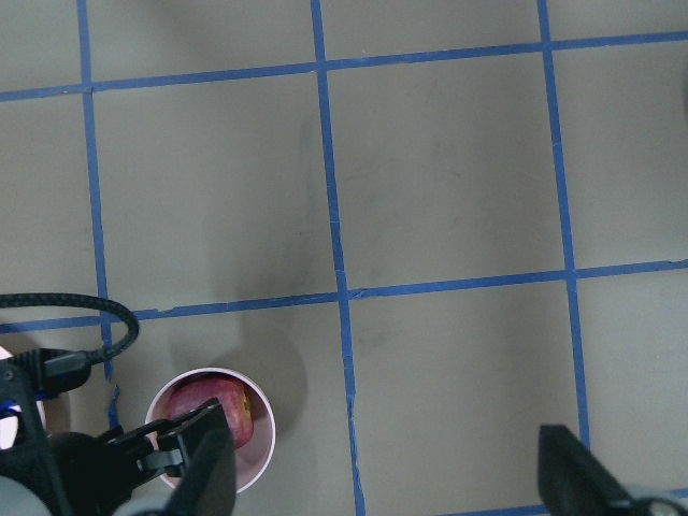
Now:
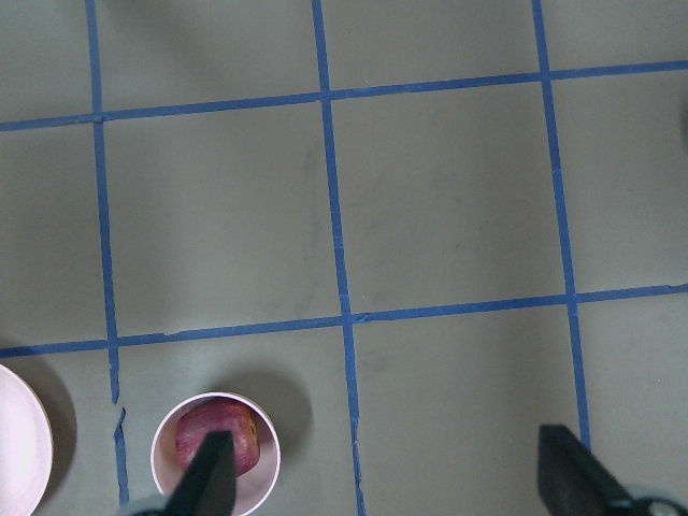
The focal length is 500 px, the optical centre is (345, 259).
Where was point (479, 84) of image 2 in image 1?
[479, 54]
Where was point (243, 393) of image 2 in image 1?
[237, 369]
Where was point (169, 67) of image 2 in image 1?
[160, 36]
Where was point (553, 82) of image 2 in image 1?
[554, 52]
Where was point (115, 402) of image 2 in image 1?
[108, 379]
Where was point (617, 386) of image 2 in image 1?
[616, 362]
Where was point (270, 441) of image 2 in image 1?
[265, 416]
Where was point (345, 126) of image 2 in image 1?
[341, 97]
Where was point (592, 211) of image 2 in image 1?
[593, 185]
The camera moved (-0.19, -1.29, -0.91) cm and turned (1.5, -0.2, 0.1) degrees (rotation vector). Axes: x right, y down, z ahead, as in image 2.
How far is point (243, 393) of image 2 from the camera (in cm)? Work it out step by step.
In image 1: (237, 369)
Lens distortion: small
Without the rotation = (237, 369) rotated by (-1.5, 0.2, -0.1) degrees = (238, 383)
Disparity in y = 383 - 393 = -10 px
Pixels from centre = 383 - 259 = 124 px
Depth = (focal length · move down - pixels from centre · move ahead) / disparity = (500 · (-1.29) - 124 · (-0.91)) / (-10) = (-645 - (-112.84)) / (-10) = -532.16 / (-10) = 53.2 cm
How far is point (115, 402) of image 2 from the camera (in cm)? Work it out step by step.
In image 1: (108, 379)
Lens distortion: small
Without the rotation = (108, 379) rotated by (-1.5, 0.2, -0.1) degrees = (109, 393)
Disparity in y = 393 - 402 = -9 px, too small to triangulate
Estimated depth ≈ 51.9 cm
